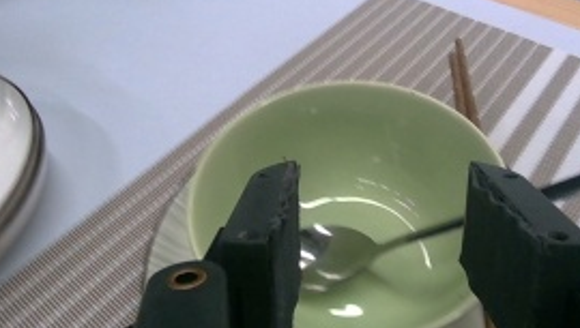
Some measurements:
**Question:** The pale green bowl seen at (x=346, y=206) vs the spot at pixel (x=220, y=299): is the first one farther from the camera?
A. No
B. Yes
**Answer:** B

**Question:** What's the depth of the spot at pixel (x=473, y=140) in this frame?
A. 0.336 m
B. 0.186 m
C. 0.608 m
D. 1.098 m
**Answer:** B

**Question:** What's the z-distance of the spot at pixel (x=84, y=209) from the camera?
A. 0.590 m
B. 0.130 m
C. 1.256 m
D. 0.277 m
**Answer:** D

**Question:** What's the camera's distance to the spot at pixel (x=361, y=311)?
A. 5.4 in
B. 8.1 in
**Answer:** B

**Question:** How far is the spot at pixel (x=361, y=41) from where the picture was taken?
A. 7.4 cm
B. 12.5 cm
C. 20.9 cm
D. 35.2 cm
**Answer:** D

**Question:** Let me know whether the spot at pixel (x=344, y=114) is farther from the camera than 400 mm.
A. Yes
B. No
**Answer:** B

